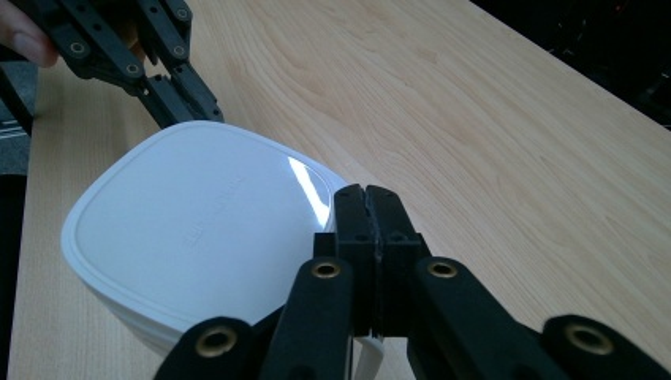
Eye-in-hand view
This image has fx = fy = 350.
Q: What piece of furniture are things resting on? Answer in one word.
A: Table
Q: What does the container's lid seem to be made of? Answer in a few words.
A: Smooth, shiny plastic
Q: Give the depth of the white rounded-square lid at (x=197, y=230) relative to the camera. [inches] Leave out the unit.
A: 3.9
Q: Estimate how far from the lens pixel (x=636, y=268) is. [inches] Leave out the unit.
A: 10.2
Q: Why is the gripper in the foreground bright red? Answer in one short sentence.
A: The gripper in the foreground is black, not red.
